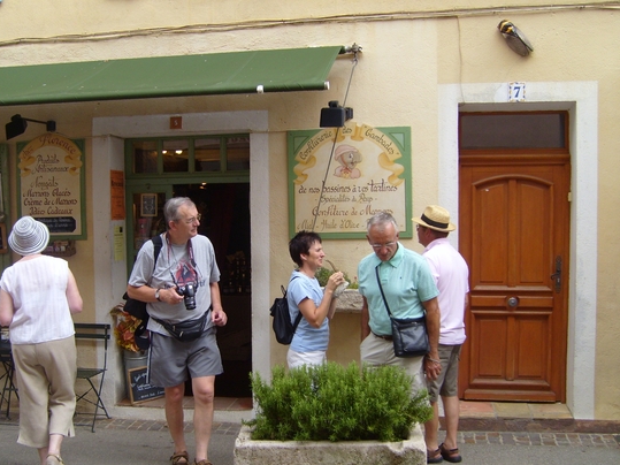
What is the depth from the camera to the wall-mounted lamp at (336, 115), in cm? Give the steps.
Edge pixels: (320, 114), (353, 114)
Physical size parallel to the image plane ≈ 24.6 cm
Apparent size = 353 − 320 = 33 px
Focal length ≈ 780 px
Distance = focal length × physical size / apparent size = 780 × 24.6 / 33 = 581.5 cm
